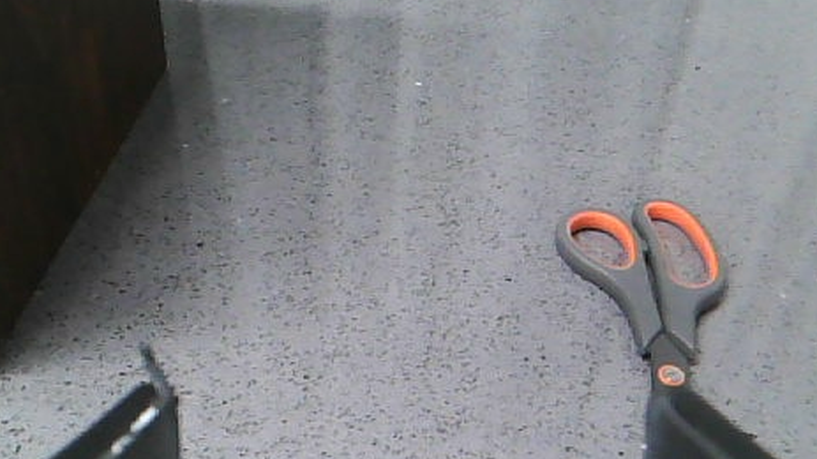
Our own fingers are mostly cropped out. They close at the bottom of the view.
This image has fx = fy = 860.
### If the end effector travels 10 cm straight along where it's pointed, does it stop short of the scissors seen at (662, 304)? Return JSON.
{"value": true}

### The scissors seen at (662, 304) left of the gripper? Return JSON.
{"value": false}

